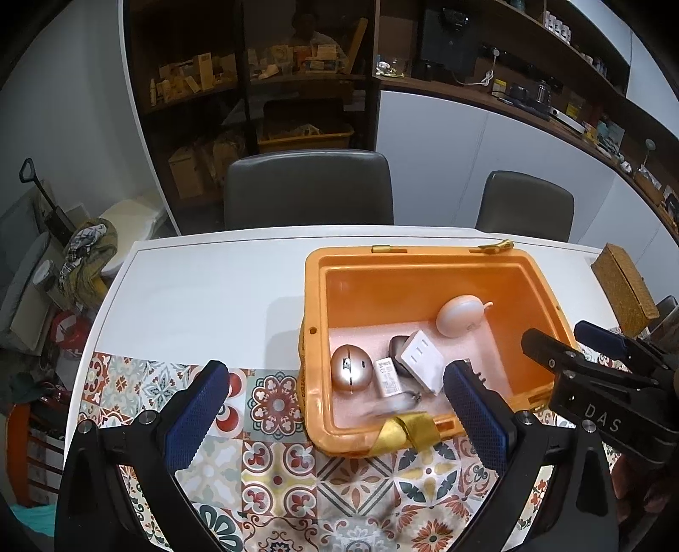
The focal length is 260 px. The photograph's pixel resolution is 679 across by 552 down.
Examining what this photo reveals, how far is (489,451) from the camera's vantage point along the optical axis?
0.065m

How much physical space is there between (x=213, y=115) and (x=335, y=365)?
139.1 cm

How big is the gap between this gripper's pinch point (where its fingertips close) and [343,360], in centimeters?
17.9

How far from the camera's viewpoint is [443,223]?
1018 millimetres

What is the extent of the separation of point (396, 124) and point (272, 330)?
0.716 metres

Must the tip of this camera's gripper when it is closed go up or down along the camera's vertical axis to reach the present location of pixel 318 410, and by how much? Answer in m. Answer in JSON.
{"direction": "down", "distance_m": 0.052}

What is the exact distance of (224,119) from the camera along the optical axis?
3.684ft

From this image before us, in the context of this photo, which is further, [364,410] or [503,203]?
[503,203]

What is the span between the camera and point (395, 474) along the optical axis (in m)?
0.250

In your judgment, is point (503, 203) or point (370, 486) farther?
point (503, 203)

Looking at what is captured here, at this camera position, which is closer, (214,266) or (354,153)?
(214,266)

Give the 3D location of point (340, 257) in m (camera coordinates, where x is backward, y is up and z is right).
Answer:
(-0.268, 0.032, 0.005)

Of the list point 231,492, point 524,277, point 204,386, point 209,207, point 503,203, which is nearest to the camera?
point 204,386

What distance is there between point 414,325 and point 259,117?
3.942ft

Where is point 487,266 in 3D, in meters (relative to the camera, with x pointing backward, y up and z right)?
(-0.282, 0.028, 0.185)

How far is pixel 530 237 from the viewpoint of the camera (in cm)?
53.4

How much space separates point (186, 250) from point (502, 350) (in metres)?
0.607

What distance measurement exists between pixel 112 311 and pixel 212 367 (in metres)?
0.485

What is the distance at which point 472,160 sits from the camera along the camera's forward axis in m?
0.789

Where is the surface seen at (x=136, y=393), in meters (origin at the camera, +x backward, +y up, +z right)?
(-0.291, -0.162, -0.309)

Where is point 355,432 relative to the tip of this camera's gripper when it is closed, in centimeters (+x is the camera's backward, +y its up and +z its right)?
(-3.2, -6.5, 1.3)

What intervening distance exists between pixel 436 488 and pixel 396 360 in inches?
7.12

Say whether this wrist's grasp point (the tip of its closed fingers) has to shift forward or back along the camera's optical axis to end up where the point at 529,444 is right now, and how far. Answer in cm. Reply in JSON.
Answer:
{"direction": "back", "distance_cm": 7.9}

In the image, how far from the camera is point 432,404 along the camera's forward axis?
297 mm

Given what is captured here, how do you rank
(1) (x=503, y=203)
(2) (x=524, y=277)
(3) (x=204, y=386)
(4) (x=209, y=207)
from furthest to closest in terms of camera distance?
1. (4) (x=209, y=207)
2. (1) (x=503, y=203)
3. (2) (x=524, y=277)
4. (3) (x=204, y=386)

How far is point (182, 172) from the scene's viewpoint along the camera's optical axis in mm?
879

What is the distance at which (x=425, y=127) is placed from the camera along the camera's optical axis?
69.6 centimetres
